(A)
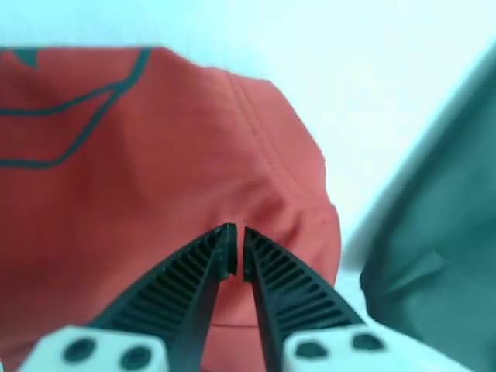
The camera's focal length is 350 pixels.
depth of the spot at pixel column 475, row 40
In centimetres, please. 15.7 centimetres.
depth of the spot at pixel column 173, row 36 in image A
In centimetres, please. 14.8 centimetres.
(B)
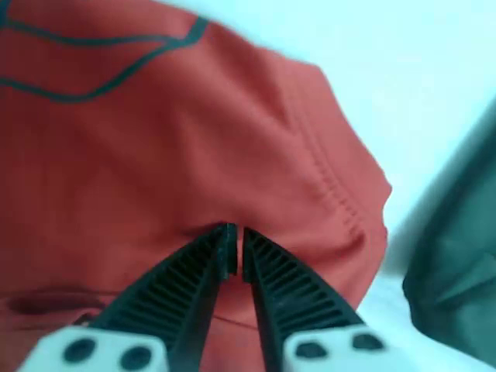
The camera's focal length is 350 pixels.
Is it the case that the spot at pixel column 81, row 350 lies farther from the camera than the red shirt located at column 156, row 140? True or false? False.
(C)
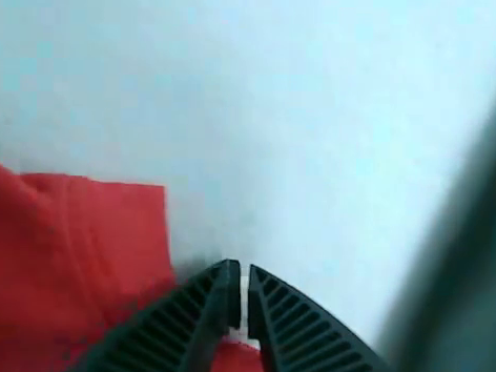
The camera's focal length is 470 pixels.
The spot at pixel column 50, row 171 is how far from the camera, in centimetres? 12.1 centimetres.
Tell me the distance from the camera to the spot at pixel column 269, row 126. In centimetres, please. 11.7 centimetres.
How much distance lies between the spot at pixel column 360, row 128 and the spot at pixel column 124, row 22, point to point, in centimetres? 6.0 centimetres.
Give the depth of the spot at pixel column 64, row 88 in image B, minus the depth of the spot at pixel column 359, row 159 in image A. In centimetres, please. -4.0 centimetres.
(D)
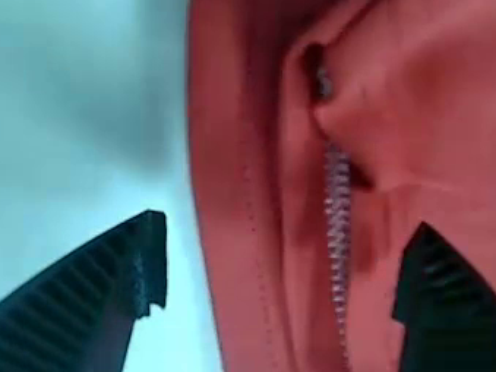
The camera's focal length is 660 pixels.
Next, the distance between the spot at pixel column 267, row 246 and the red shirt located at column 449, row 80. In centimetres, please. 4.8 centimetres.
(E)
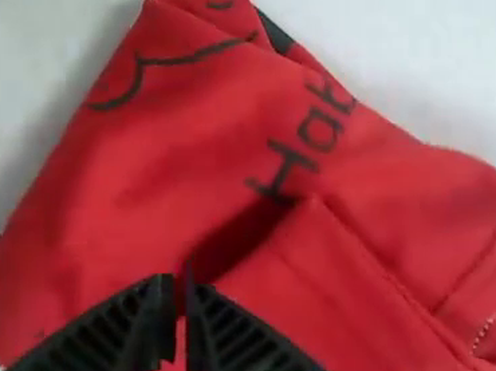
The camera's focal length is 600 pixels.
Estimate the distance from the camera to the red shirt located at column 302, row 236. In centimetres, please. 17.8 centimetres.
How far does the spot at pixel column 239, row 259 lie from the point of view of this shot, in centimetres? 19.5 centimetres.
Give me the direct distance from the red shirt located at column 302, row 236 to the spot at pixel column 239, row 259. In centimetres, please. 2.6 centimetres.
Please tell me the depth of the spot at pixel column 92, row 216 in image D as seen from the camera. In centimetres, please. 13.3 centimetres.
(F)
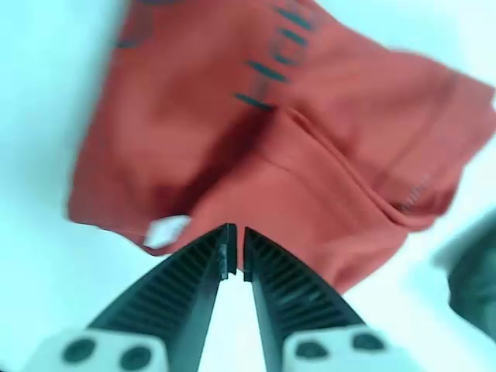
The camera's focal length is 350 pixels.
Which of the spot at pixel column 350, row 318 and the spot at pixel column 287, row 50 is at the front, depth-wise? The spot at pixel column 350, row 318.
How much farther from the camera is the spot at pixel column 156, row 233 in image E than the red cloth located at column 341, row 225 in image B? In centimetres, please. 5.6 centimetres.
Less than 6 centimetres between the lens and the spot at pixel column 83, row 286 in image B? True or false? False.
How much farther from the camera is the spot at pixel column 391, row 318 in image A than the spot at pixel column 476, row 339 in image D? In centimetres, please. 4.9 centimetres.
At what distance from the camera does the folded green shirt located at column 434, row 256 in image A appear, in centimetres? 14.9 centimetres.
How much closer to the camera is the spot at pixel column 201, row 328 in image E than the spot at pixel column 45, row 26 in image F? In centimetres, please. 4.5 centimetres.
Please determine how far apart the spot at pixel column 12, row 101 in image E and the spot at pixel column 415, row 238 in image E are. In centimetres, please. 14.0 centimetres.
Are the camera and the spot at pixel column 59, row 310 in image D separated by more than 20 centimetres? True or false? False.
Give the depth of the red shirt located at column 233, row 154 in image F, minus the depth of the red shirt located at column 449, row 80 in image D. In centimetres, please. 4.9 centimetres.
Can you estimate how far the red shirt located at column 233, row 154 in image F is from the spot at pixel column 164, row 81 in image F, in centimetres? 4.7 centimetres.
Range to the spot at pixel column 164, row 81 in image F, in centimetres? 16.0 centimetres.
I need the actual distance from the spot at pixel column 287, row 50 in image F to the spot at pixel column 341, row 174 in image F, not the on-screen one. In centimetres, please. 6.4 centimetres.
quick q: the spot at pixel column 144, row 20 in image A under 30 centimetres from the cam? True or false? True.
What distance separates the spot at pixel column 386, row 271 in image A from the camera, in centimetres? 15.1 centimetres.
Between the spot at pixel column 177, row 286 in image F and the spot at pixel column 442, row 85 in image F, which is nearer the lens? The spot at pixel column 177, row 286 in image F.
